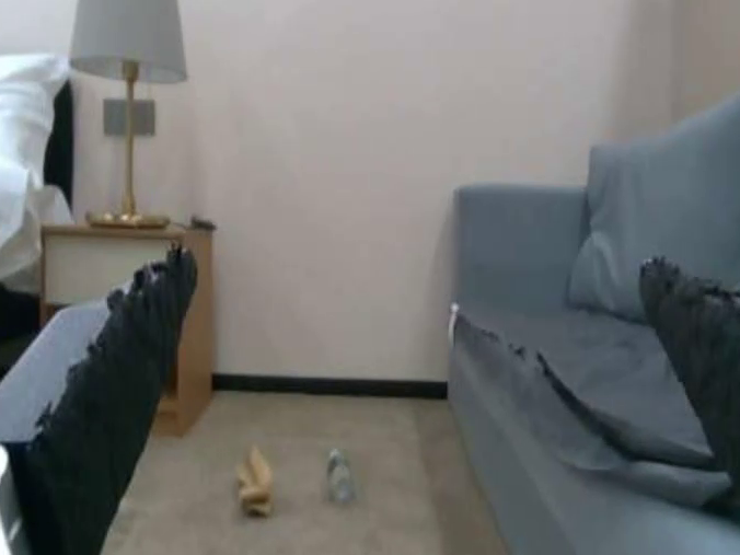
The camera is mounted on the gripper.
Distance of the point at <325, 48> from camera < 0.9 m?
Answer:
No
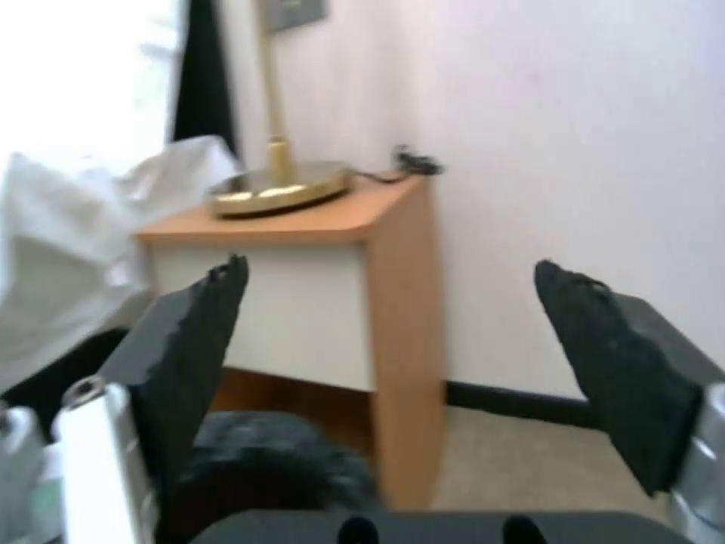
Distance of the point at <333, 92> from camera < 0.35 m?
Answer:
No
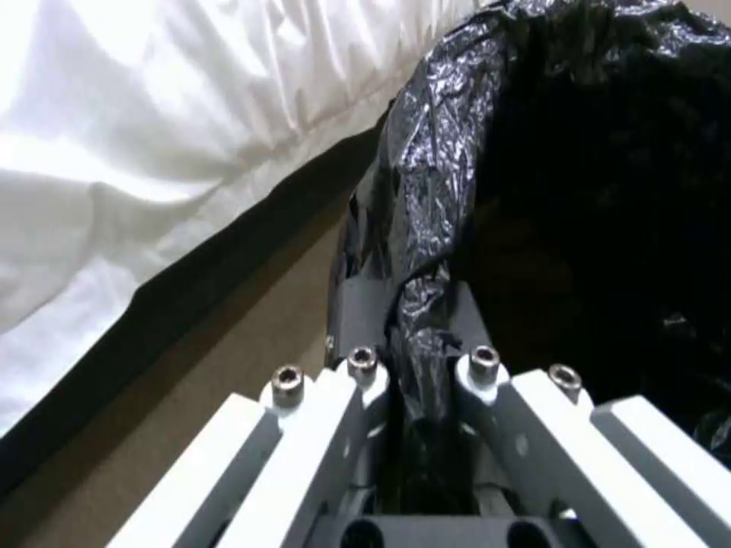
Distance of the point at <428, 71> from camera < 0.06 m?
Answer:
No
